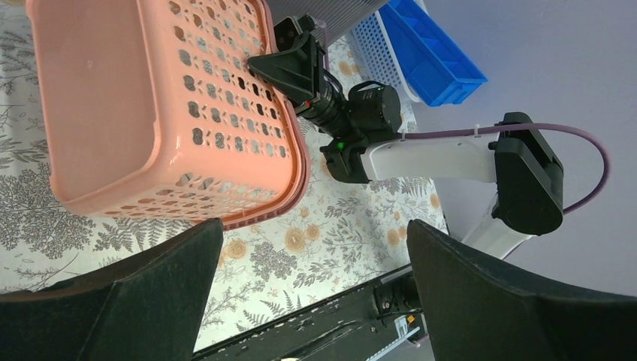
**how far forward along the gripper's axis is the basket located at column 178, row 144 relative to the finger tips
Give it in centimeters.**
9.1 centimeters.

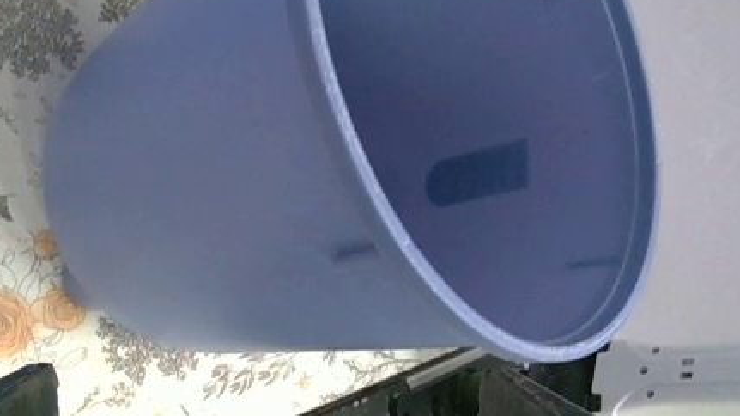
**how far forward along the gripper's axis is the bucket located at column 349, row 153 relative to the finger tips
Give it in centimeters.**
8.8 centimeters.

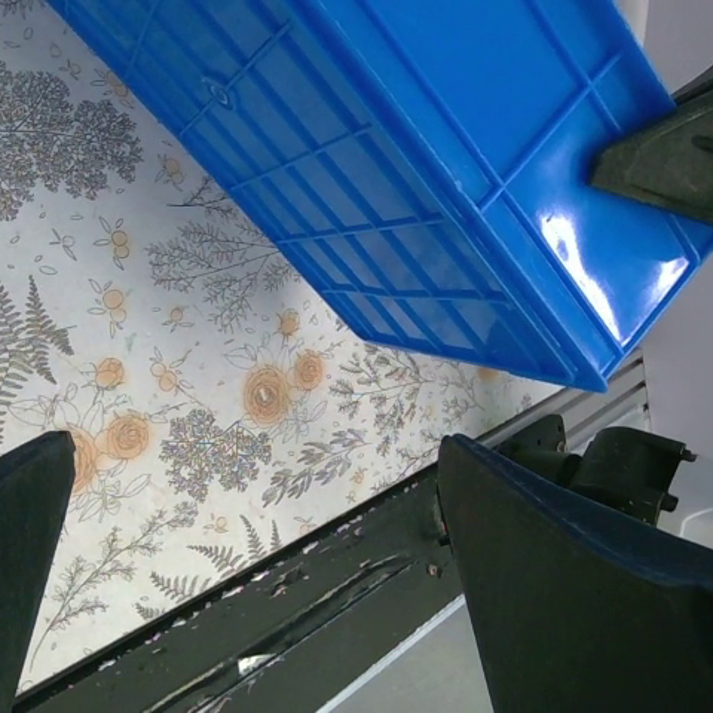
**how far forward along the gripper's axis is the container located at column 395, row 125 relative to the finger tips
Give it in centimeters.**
9.6 centimeters.

